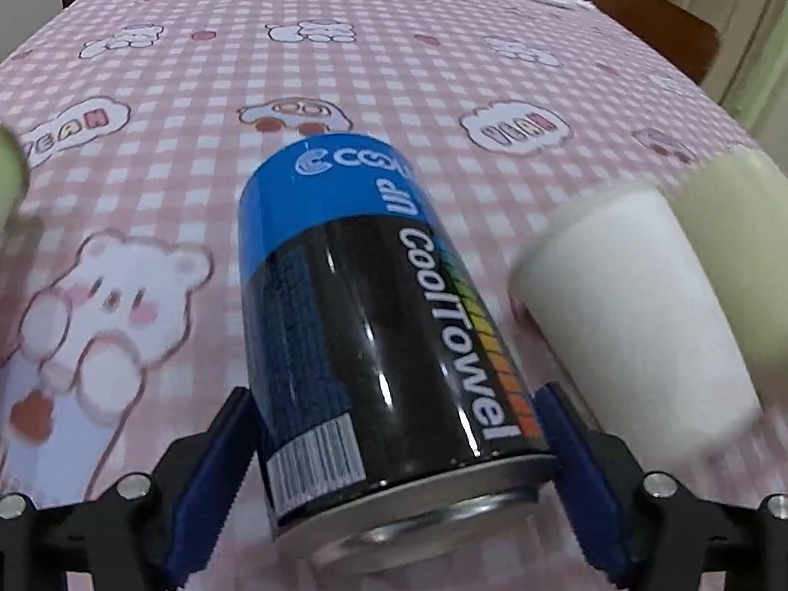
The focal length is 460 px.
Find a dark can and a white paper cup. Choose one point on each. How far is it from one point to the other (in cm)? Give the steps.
Dark can: pixel (399, 439), depth ≈ 7.8 cm
White paper cup: pixel (612, 283), depth ≈ 12.9 cm
Gap in the image plane ≈ 7.0 cm
Depth gap = 12.9 - 7.8 = 5.1 cm
Straight-line distance = sqrt(gap in the image plane^2 + depth gap^2) = sqrt(7.0^2 + 5.1^2) = 8.7 cm
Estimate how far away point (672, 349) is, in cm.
11.7
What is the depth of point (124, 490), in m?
0.067
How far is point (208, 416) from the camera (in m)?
0.137
